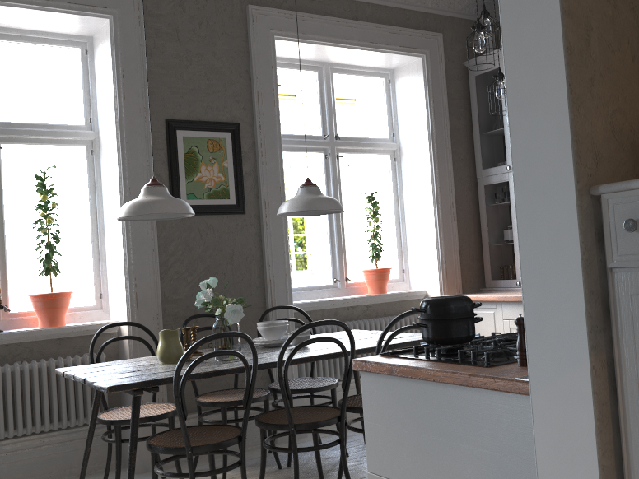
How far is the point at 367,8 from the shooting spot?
18.3 feet

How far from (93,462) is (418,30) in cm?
395

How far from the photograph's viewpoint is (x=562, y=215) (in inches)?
62.1

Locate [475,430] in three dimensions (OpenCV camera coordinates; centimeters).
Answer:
(41, 50, 191)

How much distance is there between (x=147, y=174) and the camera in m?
4.52

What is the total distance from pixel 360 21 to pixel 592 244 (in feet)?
14.0

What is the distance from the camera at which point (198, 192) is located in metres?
4.72

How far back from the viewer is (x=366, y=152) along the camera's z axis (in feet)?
19.6

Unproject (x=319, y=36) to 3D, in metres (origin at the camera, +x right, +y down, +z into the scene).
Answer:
(0.00, -1.47, 5.28)

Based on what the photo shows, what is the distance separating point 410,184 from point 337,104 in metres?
4.46

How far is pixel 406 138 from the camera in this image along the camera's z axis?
6.04 meters

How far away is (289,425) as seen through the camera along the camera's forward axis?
131 inches

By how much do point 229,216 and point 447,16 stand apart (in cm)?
264

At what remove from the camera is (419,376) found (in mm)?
2070

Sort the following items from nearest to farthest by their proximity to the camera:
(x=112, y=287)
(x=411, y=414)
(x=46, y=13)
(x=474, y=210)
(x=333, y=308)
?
(x=411, y=414) → (x=46, y=13) → (x=112, y=287) → (x=333, y=308) → (x=474, y=210)

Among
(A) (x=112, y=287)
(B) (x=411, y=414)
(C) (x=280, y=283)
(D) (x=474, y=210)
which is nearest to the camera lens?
(B) (x=411, y=414)

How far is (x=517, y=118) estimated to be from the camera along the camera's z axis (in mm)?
1675

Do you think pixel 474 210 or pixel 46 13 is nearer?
pixel 46 13

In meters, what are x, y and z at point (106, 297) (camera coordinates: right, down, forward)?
(-1.38, 0.38, 4.73)

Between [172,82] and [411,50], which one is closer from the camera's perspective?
[172,82]

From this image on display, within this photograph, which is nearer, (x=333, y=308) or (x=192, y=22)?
(x=192, y=22)

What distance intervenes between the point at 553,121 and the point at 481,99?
4.49m

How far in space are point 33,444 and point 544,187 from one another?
366cm
